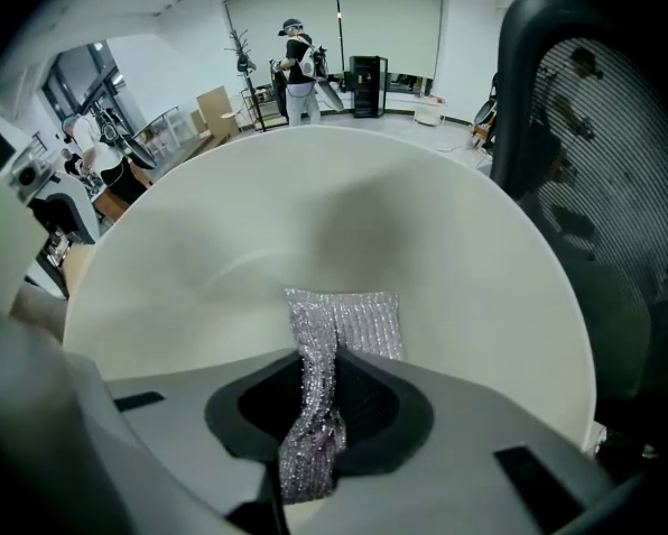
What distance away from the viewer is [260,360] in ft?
0.258

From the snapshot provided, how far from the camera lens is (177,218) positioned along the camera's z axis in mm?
109

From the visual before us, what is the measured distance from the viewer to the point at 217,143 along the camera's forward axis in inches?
87.43

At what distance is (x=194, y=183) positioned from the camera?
0.106m

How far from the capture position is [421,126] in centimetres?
222.2

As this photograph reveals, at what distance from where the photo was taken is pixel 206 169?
0.342ft

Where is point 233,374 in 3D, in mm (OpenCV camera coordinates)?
(-44, 47, 61)

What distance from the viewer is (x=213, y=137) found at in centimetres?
236.9

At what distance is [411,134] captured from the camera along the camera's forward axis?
6.684 feet

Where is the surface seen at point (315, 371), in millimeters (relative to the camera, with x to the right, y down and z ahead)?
(-10, 60, 89)
